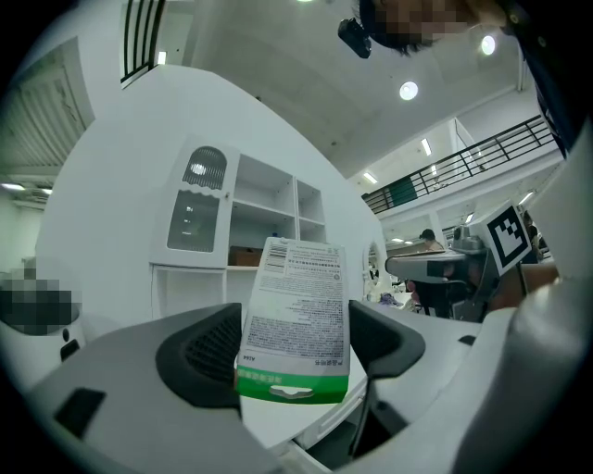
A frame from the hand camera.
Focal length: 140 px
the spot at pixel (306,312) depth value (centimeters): 10.3
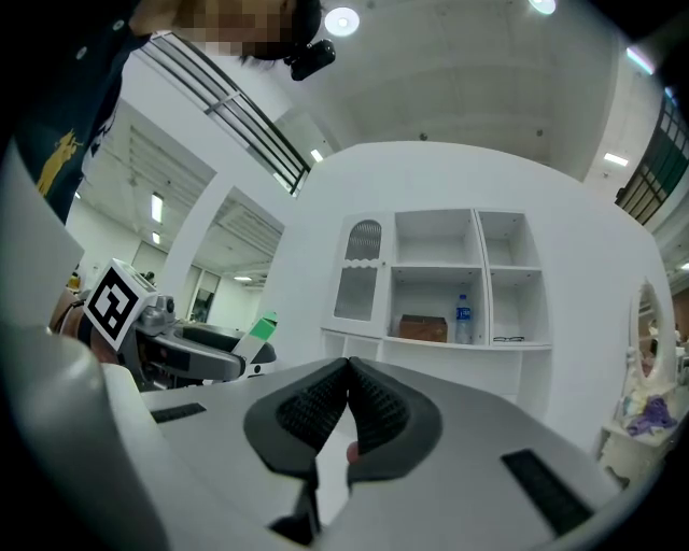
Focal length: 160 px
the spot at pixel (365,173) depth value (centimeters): 165.0
